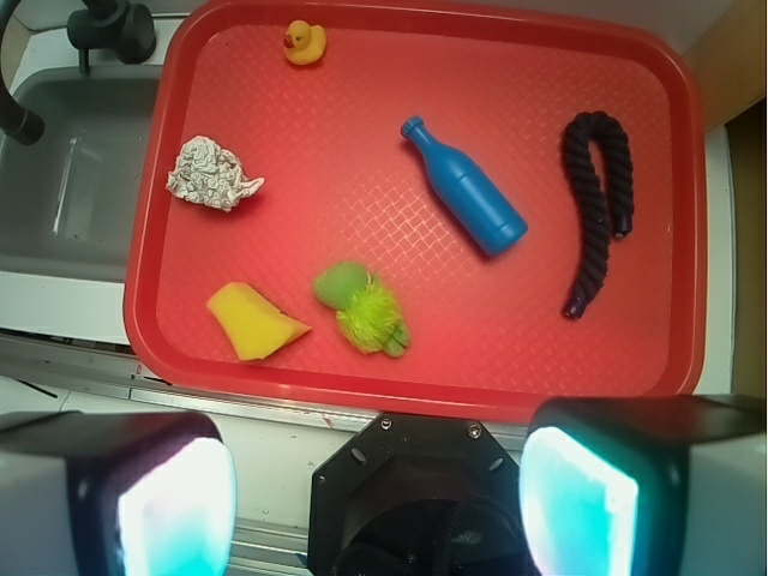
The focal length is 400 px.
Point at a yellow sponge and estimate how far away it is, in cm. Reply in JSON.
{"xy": [255, 322], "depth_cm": 26.4}
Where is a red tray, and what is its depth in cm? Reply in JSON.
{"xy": [671, 180], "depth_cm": 28.6}
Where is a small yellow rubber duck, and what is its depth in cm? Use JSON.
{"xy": [304, 42], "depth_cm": 29.1}
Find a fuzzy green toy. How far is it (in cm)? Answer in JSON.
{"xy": [360, 307], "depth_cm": 25.6}
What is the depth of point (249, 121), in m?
0.305
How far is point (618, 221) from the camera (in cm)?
27.8
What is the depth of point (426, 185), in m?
0.293
